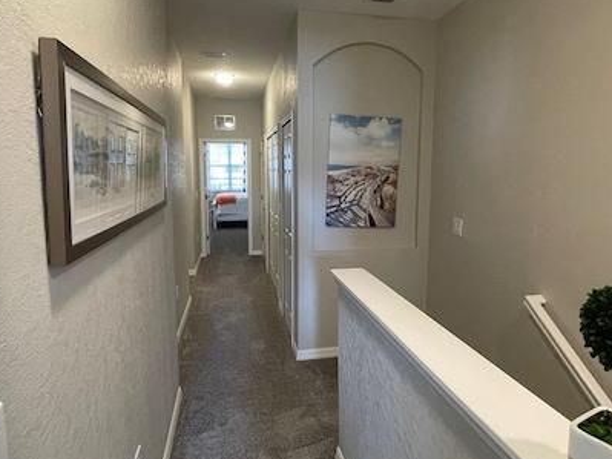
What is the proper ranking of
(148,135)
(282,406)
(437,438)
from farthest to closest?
1. (282,406)
2. (148,135)
3. (437,438)

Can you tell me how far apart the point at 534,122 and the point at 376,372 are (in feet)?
5.26

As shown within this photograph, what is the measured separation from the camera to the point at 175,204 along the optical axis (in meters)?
3.29

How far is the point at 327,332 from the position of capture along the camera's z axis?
10.8 ft

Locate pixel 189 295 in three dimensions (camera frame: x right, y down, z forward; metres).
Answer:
(-1.27, 0.72, 4.49)

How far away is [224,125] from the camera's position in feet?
21.5

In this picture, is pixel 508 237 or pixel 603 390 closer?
pixel 603 390

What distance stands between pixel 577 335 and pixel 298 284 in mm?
1904

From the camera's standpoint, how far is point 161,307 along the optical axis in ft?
6.93

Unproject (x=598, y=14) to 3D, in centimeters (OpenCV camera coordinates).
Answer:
(130, -95, 170)

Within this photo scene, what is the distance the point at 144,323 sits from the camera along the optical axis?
1714 mm

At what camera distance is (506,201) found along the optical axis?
2335mm

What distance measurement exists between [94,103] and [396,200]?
2560 mm

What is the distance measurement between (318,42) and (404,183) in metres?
1.27

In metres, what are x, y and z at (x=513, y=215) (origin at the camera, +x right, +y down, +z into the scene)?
(1.21, -0.08, 2.28)

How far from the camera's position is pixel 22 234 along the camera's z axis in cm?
72

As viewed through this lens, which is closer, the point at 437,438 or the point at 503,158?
the point at 437,438

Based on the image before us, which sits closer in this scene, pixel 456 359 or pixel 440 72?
pixel 456 359

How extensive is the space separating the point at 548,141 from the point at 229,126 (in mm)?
5317

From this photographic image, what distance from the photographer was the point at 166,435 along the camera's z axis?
6.95 ft

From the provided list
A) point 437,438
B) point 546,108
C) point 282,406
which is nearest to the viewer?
point 437,438

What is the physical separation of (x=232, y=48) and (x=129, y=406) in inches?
132

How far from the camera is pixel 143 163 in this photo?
1.54m
